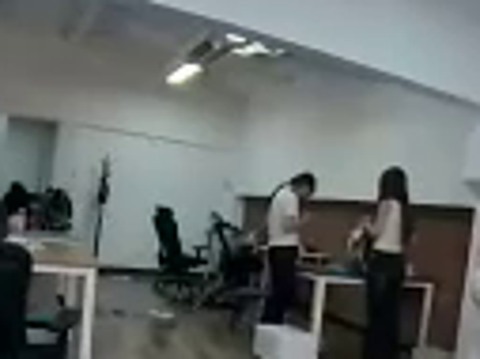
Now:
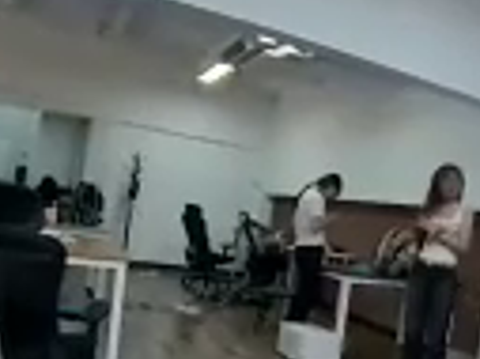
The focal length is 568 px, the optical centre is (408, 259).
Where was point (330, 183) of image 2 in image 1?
[303, 182]
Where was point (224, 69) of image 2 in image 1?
[192, 69]
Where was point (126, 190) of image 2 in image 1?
[95, 195]
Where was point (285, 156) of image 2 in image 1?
[256, 156]
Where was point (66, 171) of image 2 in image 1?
[33, 177]
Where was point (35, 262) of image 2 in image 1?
[1, 271]
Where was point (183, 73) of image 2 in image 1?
[150, 74]
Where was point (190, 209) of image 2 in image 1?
[162, 212]
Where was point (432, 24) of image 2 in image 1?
[402, 19]
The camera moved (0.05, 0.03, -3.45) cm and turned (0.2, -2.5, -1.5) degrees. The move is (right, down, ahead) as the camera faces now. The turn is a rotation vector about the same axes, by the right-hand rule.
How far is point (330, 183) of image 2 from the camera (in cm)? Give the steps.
In image 1: (303, 182)
Lens distortion: small
With the camera's turn undone = (303, 182) rotated by (-0.2, 2.5, 1.5) degrees = (330, 182)
Disparity in y = 182 − 183 = -1 px, too small to triangulate
Depth by eye ≈ 471.0 cm
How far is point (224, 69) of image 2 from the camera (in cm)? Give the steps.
In image 1: (192, 69)
Lens distortion: too large to triangulate
Depth by eye ≈ 542.3 cm
